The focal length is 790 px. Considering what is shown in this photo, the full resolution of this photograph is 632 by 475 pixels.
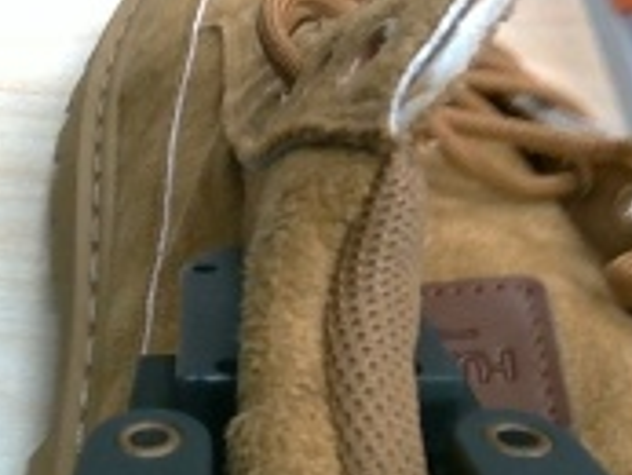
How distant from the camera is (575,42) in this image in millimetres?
368

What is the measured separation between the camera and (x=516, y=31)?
35.2 cm

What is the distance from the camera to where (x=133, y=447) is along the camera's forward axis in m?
0.070

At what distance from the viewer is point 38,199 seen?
211mm

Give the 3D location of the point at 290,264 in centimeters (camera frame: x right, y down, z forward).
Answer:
(-0.3, 0.3, 8.5)

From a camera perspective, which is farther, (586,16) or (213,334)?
(586,16)

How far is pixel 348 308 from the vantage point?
0.265 ft

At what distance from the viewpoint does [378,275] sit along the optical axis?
83 millimetres

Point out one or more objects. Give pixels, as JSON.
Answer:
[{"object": "laces", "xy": [542, 137]}]

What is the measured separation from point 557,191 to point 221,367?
87 millimetres

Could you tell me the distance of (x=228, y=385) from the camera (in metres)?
0.082

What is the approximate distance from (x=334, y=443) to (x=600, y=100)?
0.314m

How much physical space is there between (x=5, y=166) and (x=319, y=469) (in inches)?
6.64

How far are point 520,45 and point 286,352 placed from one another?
0.297 m

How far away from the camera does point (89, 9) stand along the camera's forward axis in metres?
0.252

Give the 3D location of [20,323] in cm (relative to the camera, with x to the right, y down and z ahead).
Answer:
(-7.5, 2.2, 19.1)
